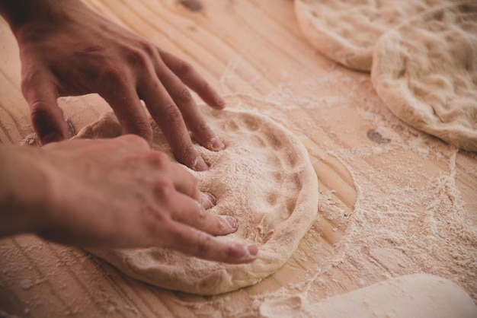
In reality, the pizza dough seen at 243,194 is 20.6 cm wide.
Relative to the camera, the pizza dough seen at 243,194 sits at a depth of 47.4 cm.
